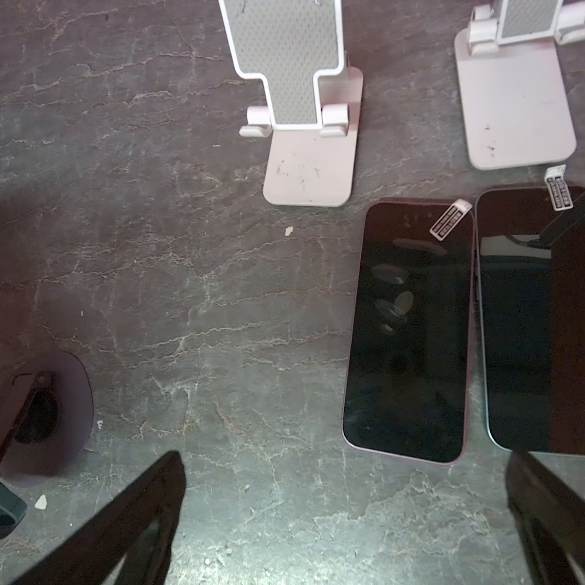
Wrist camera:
<question>A stop to keep the dark phone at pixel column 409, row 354 from being shoved away by the gripper should go on which side of the dark phone, right or left, in the camera's view?</question>
<answer>right</answer>
<question>Moving sideways at a steady speed, the dark phone would exit the picture slowest by heading which way, left or right?</question>
<answer>left</answer>
